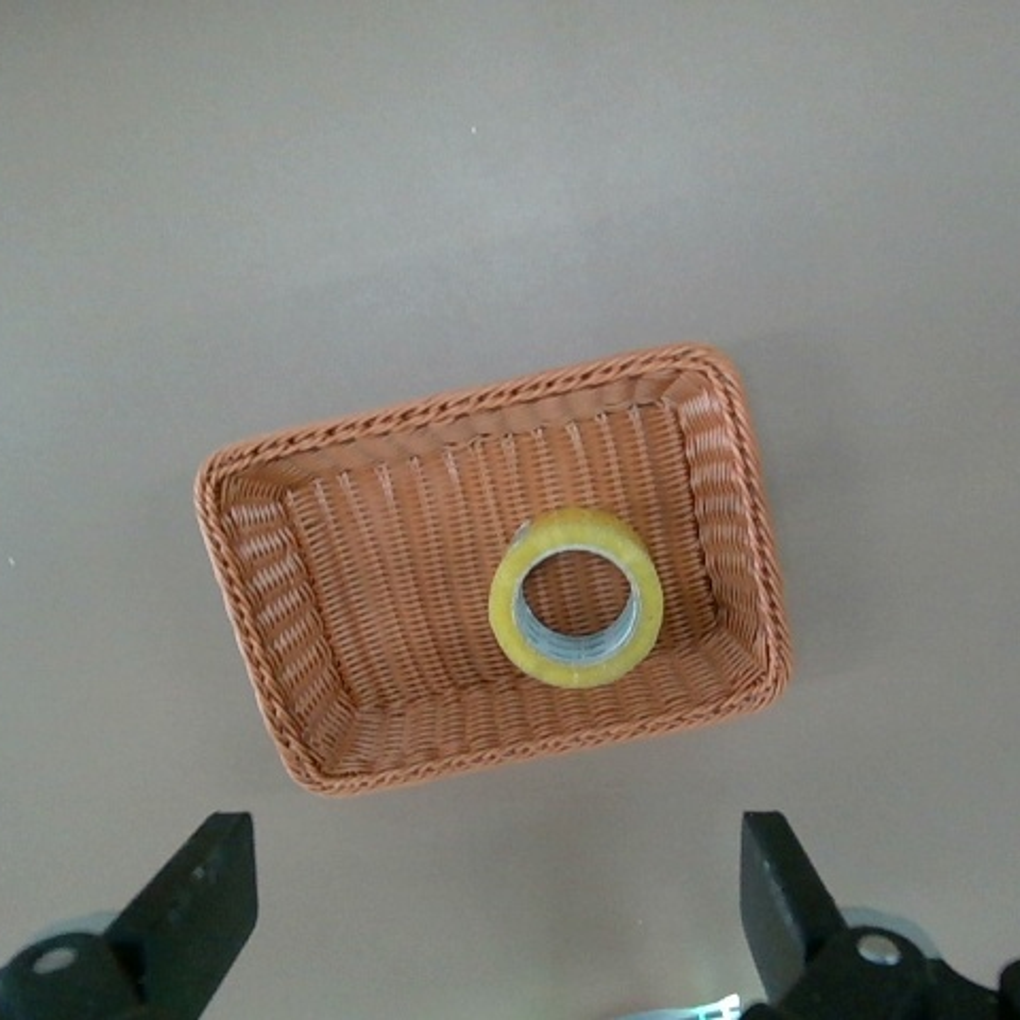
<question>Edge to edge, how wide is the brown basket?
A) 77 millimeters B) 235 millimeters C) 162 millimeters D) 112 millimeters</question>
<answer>B</answer>
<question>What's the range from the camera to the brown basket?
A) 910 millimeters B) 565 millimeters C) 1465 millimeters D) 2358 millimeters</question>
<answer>B</answer>
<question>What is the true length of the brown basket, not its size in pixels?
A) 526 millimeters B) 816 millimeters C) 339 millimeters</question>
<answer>C</answer>
